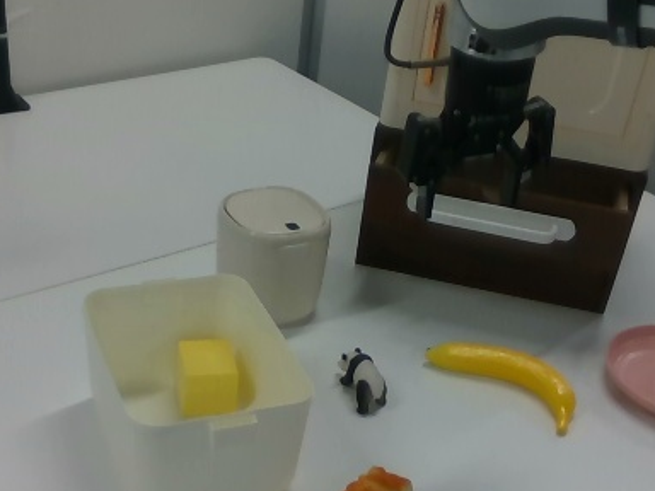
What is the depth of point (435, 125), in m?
0.94
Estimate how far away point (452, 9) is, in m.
0.89
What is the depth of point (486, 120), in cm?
95.1
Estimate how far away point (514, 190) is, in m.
1.01
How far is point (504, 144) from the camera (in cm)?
96.5
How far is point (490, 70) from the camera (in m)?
0.89
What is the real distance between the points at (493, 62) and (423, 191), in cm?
13.6
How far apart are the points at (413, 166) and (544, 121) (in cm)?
13.4
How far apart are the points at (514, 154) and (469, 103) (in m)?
0.09
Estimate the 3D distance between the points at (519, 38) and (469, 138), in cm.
20.2
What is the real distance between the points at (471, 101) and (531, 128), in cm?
10.6
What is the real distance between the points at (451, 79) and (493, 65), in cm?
4.3
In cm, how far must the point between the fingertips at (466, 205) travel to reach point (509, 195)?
4.5
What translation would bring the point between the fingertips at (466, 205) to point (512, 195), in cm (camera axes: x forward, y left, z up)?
-0.1, -4.5, 1.0
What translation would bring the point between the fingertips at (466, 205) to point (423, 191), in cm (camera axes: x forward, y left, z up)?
-3.8, 4.7, 0.9
